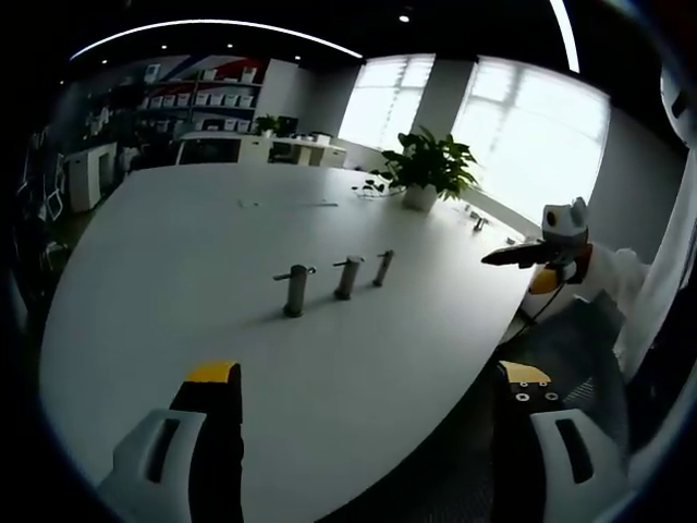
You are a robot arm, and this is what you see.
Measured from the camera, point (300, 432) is 15.8 cm away.
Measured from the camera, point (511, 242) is 109.1 cm away.
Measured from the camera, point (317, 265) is 38.5 cm away.
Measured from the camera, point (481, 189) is 223.4 cm away.
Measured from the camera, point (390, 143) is 309.6 cm away.
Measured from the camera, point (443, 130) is 234.7 cm away.
